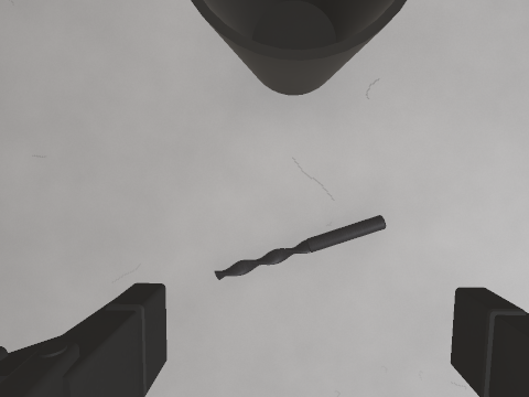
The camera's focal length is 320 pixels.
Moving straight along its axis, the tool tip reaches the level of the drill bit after 7.6 centimeters.
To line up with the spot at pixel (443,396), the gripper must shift right.
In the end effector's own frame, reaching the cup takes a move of 0.0 centimeters to the left, 12.2 centimeters up and 8.2 centimeters forward.
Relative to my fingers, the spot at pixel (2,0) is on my left.
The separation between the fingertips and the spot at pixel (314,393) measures 11.9 centimeters.
